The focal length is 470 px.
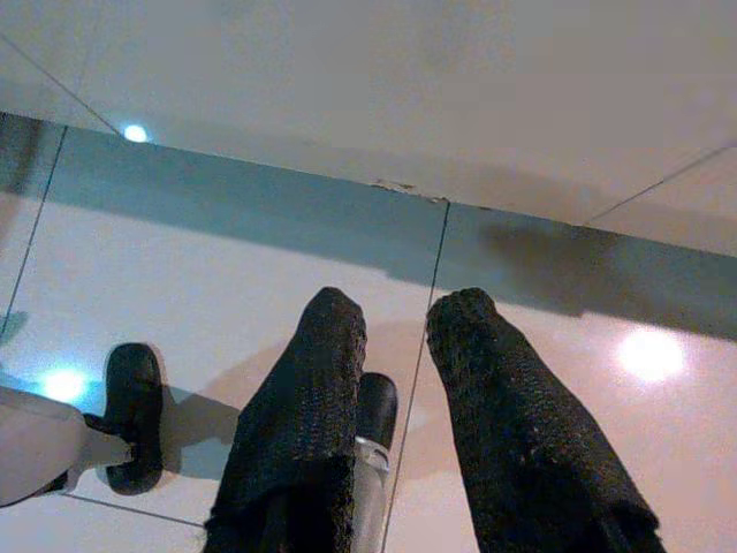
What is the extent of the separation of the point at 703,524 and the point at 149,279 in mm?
807

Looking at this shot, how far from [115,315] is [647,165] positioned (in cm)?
66.5

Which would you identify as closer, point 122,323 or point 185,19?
point 185,19

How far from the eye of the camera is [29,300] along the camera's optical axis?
0.662 metres

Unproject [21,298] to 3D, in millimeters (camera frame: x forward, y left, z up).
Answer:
(663, 496, -39)

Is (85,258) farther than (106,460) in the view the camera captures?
Yes

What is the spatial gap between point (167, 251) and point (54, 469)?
326 millimetres

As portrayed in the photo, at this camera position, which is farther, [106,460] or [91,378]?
[91,378]

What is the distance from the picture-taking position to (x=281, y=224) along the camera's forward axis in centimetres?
66.2

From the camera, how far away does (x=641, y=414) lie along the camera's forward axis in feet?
2.038

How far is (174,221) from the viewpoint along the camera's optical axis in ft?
2.197

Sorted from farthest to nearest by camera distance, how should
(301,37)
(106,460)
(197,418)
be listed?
(197,418) → (106,460) → (301,37)

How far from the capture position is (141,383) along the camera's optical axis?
0.617 m

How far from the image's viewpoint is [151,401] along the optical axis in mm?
620

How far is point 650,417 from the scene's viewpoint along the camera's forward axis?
620 millimetres

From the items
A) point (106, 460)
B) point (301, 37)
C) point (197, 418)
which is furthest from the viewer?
point (197, 418)

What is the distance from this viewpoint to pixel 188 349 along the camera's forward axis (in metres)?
0.647

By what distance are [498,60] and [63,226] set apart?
0.655 m

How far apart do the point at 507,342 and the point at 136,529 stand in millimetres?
714

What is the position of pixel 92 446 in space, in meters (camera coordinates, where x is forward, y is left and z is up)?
(0.483, 0.287, -0.182)

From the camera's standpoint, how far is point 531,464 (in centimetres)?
6.0

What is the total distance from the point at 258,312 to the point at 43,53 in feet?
1.213

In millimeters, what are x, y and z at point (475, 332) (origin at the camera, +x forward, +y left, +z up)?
(84, -19, -11)
